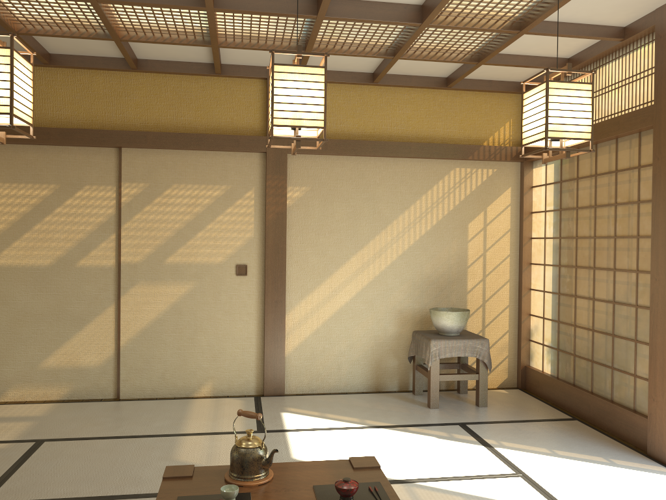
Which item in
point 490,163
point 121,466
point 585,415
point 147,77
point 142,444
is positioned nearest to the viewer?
point 121,466

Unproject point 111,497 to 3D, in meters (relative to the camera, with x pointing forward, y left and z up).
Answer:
(3.14, 1.21, -1.35)

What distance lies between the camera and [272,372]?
5.27m

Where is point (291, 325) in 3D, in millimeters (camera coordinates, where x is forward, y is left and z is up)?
(5363, 390, -698)

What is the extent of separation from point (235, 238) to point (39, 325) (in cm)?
185

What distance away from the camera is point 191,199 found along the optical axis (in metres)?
5.21

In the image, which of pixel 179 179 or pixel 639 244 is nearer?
pixel 639 244

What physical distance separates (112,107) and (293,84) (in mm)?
3377

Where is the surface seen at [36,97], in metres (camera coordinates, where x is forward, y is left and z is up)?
(4.98, 2.56, 1.31)

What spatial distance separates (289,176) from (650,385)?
10.9 ft

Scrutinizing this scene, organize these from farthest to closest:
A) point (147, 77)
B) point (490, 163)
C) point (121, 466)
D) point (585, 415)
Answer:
point (490, 163)
point (147, 77)
point (585, 415)
point (121, 466)

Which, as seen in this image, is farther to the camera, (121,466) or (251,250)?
(251,250)

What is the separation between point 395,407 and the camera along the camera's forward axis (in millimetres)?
4928

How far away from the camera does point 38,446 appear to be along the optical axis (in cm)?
390

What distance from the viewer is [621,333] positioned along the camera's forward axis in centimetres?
431

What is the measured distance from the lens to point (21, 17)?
403cm

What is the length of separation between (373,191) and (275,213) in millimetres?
962

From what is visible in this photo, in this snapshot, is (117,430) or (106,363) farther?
(106,363)

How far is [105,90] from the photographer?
5.07 meters

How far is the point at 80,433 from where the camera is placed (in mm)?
4171

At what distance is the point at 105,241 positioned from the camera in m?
5.12

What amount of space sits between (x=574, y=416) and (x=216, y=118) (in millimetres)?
4011

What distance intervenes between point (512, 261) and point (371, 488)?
3.73 metres
